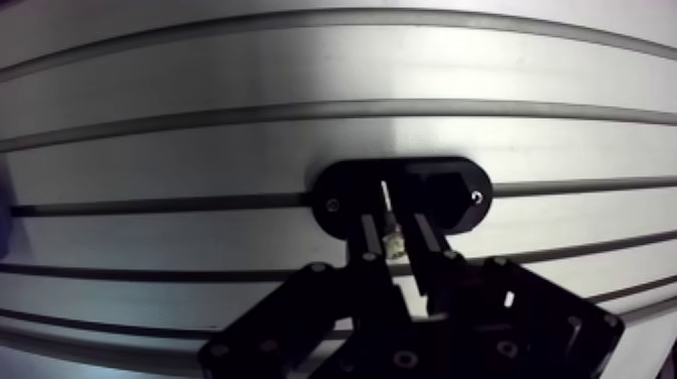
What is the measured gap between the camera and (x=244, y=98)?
0.200 meters

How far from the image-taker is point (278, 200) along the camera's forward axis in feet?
0.742

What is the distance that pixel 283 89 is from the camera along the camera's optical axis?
0.199 meters

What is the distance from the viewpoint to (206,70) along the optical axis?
194 mm

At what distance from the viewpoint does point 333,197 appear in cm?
20.9

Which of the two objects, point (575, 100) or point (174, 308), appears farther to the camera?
point (174, 308)

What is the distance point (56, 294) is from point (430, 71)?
1.019 ft

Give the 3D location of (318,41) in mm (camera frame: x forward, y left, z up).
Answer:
(190, 3, 79)

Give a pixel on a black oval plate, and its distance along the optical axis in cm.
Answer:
(459,197), 20.6 cm

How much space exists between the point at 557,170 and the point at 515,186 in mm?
32

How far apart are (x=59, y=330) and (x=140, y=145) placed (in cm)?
19.5

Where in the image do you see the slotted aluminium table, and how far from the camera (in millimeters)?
[301, 141], 209 millimeters

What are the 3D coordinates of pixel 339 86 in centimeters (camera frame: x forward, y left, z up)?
(19.8, -0.8, 5.6)

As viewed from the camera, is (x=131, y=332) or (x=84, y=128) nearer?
(x=84, y=128)

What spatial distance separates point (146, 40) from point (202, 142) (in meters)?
0.070

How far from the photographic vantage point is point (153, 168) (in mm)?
213

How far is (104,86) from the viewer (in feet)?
0.640

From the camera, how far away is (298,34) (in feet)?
0.621
